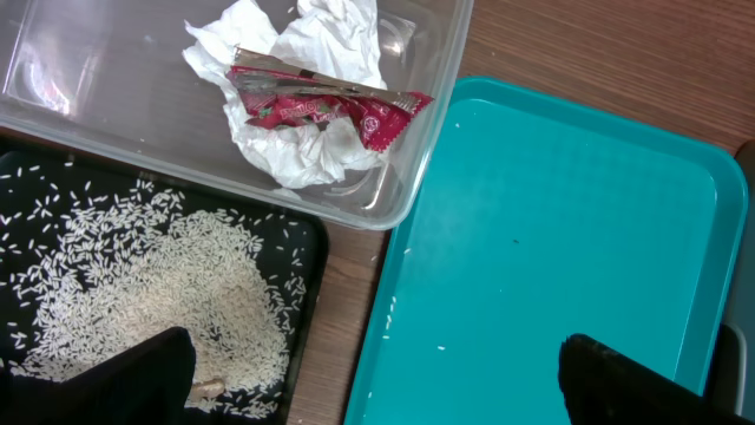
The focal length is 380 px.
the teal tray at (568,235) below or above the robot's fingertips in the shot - above
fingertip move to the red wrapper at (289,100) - 60 millimetres left, 26 millimetres up and 196 millimetres forward
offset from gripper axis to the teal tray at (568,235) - 167 millimetres right and 93 millimetres down
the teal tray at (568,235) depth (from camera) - 335 millimetres
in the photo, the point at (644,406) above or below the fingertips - below
